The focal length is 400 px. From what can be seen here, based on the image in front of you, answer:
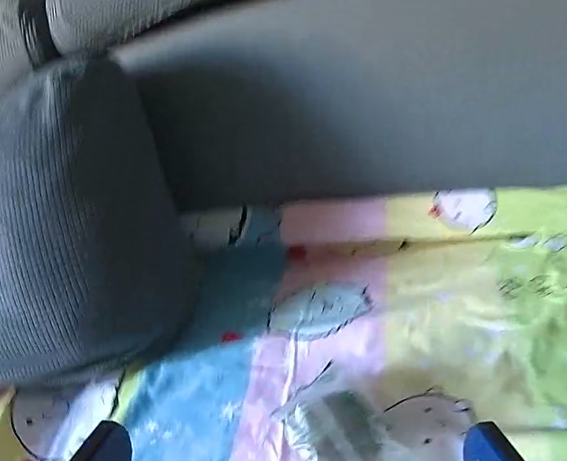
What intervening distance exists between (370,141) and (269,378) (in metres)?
0.274

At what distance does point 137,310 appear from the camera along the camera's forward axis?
1.165 feet

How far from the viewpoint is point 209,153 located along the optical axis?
18.74 inches

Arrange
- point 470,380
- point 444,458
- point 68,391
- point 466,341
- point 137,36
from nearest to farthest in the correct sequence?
point 444,458
point 470,380
point 466,341
point 68,391
point 137,36

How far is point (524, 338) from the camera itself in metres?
0.276

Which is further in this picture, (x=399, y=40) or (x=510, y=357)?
(x=399, y=40)

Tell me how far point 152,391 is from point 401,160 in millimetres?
353

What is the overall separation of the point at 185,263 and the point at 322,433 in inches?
9.99

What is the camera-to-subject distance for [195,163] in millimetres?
483

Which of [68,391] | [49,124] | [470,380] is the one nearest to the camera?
[470,380]

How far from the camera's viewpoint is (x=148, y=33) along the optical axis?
0.438m

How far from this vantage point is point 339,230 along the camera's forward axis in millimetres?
450

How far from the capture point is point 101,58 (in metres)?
0.379

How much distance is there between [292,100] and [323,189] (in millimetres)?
108

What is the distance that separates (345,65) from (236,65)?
120mm

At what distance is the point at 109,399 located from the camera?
0.353 m

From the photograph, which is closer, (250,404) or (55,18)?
(250,404)

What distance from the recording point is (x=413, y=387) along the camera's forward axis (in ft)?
0.901

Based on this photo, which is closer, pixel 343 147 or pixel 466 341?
pixel 466 341

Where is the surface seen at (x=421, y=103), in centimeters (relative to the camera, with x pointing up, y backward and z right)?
(14.5, -41.0, 14.7)

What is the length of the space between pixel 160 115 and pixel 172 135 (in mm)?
30

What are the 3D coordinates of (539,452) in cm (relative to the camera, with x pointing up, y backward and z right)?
(-13.6, -19.3, 16.9)

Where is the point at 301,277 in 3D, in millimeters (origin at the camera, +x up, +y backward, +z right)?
(-52, -452, 20)
